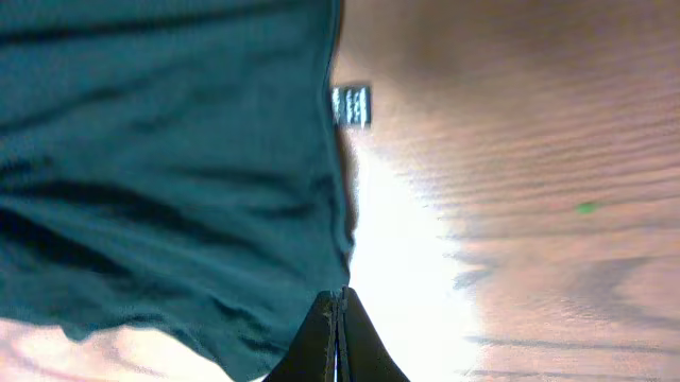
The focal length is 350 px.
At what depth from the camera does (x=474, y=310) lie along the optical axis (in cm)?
20.1

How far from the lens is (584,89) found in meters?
0.164

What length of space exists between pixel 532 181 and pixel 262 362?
0.662ft

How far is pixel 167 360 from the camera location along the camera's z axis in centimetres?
25.1

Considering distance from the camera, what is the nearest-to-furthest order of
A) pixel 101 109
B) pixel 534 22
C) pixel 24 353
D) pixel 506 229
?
1. pixel 534 22
2. pixel 506 229
3. pixel 101 109
4. pixel 24 353

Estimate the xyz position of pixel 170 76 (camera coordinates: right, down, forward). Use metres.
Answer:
(-0.095, -0.065, 0.196)

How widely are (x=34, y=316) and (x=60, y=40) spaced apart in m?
0.199

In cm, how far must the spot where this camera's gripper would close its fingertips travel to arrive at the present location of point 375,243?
10.9

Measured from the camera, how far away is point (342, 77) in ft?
0.595

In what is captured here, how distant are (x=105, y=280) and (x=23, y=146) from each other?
0.334ft

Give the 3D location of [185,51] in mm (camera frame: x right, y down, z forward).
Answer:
(-85, -77, 191)

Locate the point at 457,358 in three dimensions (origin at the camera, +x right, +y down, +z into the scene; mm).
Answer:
(74, 104, 210)

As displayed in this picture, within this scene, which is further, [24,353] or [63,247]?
[24,353]

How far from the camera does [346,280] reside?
8.24 inches

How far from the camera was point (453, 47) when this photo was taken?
0.169 m

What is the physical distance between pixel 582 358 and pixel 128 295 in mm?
289

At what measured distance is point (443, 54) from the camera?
0.559 feet

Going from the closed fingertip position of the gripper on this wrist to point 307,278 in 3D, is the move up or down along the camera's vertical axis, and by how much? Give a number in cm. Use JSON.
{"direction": "down", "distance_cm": 2.0}

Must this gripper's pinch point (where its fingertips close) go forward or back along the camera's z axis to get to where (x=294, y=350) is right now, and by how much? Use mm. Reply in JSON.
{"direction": "back", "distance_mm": 30}

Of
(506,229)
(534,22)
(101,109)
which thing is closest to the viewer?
(534,22)

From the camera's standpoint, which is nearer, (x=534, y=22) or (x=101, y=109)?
(x=534, y=22)

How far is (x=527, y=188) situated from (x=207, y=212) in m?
0.184

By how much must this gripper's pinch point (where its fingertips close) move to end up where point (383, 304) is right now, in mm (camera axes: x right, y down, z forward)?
(28, 35, 115)

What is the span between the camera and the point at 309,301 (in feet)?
0.710

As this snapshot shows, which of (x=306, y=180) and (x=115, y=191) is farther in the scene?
(x=115, y=191)

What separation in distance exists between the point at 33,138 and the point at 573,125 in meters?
0.316

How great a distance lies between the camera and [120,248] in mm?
231
